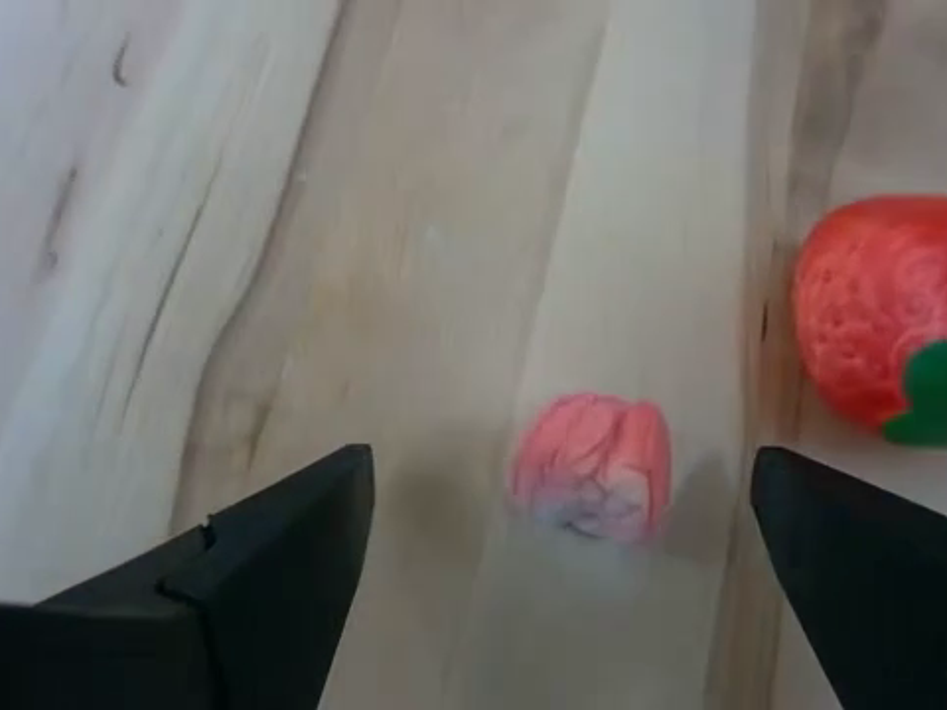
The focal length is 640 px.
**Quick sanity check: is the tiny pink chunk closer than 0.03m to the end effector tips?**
Yes.

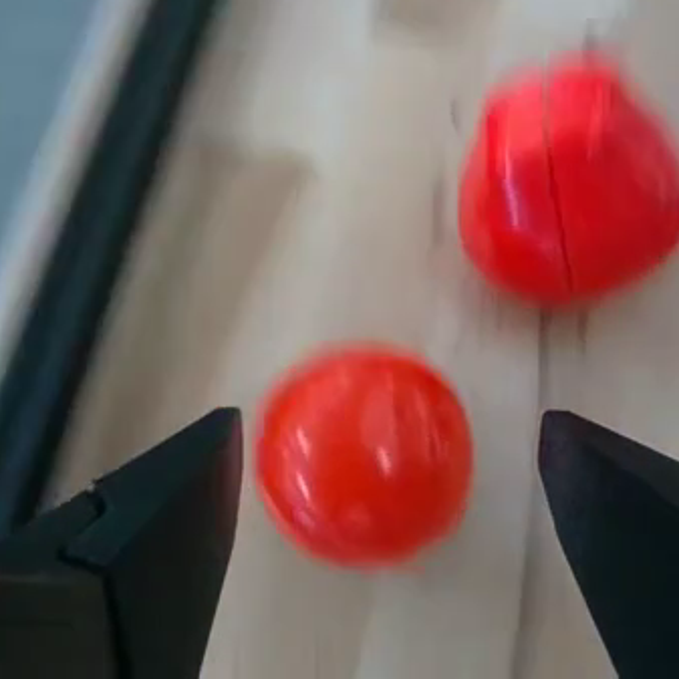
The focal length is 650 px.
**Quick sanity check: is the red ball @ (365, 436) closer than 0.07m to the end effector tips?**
Yes.

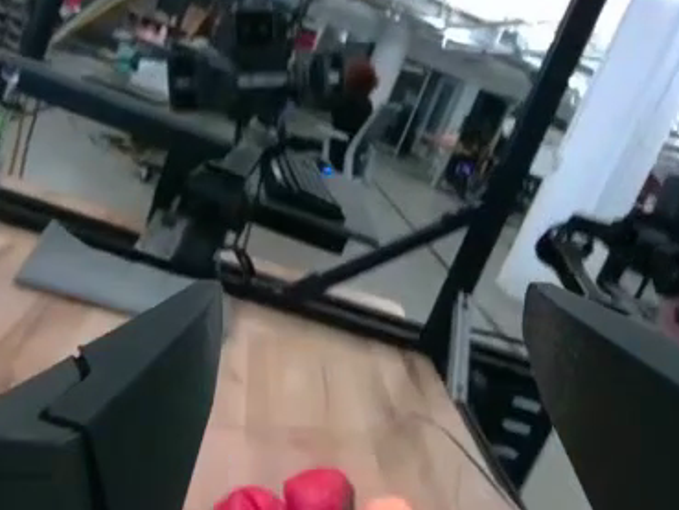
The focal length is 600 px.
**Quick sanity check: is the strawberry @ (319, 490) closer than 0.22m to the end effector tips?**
No.

